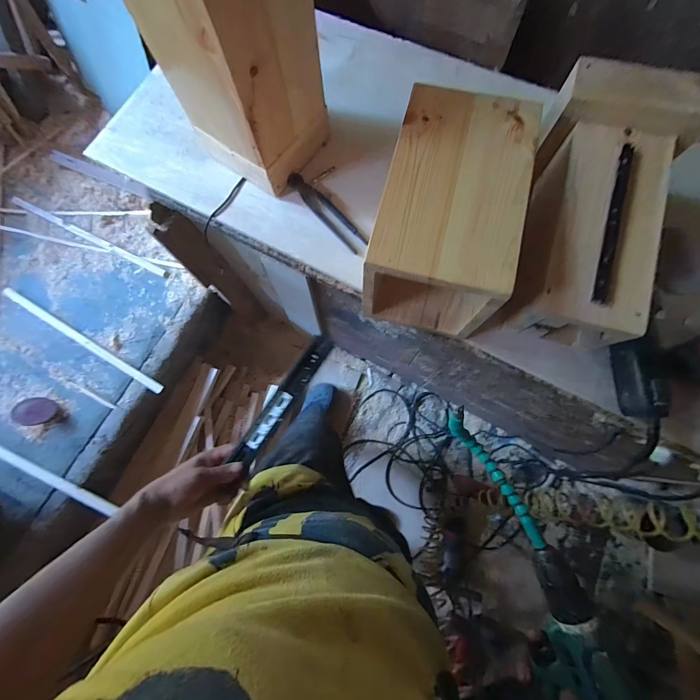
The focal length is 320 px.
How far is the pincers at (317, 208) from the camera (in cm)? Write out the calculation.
Endpoints: (292, 173), (364, 246)
True span: about 21.1 cm
Span in the image = sqrt((364 - 292)^2 + (246 - 173)^2) = 103 px
Distance = focal length * true span / span in the image = 320 * 21.1 / 103 = 65.6 cm
